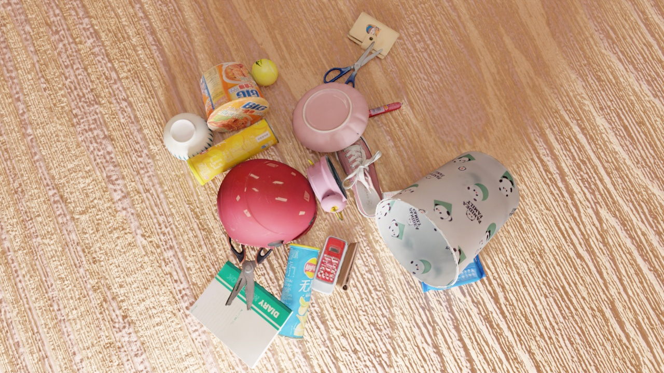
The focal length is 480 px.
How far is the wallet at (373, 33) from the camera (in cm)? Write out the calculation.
Edges: (353, 25), (391, 48)
Real size across the line of sight ≈ 11.5 cm
Size in pixels = √((391 - 353)² + (48 - 25)²) = 44 px
Depth = focal length · real size / size in pixels = 480 · 11.5 / 44 = 125.5 cm
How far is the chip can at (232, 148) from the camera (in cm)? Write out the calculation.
Edges: (193, 173), (272, 129)
Real size across the line of sight ≈ 21.7 cm
Size in pixels = √((272 - 193)² + (173 - 129)²) = 90 px
Depth = focal length · real size / size in pixels = 480 · 21.7 / 90 = 115.7 cm
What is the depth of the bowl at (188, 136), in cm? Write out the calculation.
Edges: (163, 136), (213, 136)
Real size across the line of sight ≈ 12.0 cm
Size in pixels = 213 - 163 = 50 px
Depth = focal length · real size / size in pixels = 480 · 12.0 / 50 = 115.2 cm
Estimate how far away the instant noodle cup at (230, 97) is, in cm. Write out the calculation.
Edges: (232, 62), (232, 131)
Real size across the line of sight ≈ 16.5 cm
Size in pixels = 131 - 62 = 69 px
Depth = focal length · real size / size in pixels = 480 · 16.5 / 69 = 114.8 cm
